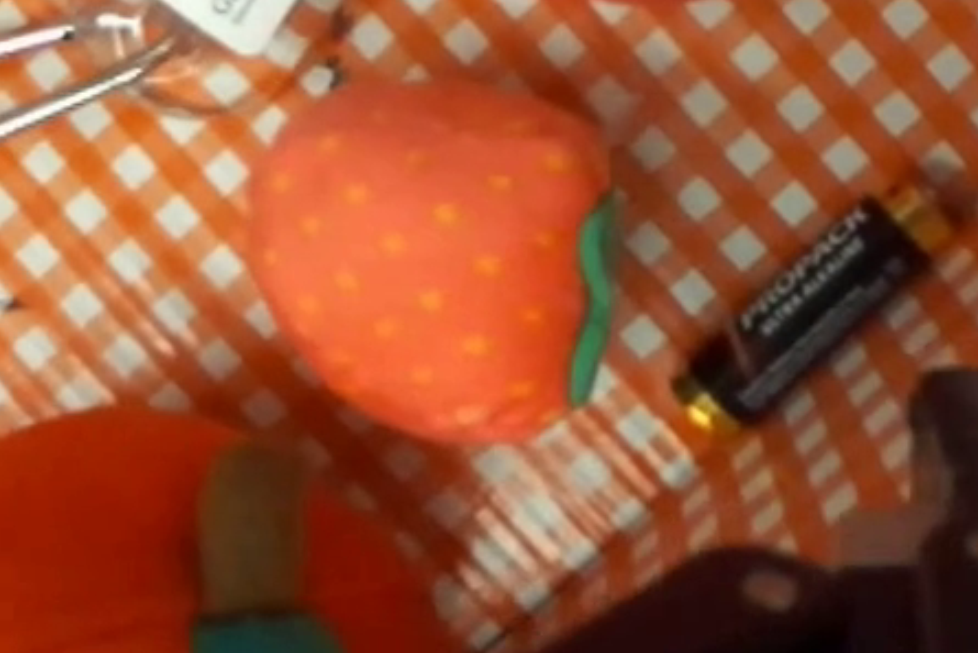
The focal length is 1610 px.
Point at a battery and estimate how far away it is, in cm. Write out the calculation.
Location: (871, 251)
Opposite edges: (691, 419), (931, 196)
Apparent size = √((931 - 691)² + (419 - 196)²) = 328 px
Physical size ≈ 5.1 cm
Depth = focal length × physical size / apparent size = 1610 × 5.1 / 328 = 25.0 cm
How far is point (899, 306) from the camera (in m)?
0.24
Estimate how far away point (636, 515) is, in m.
0.27
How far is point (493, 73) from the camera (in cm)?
25.8
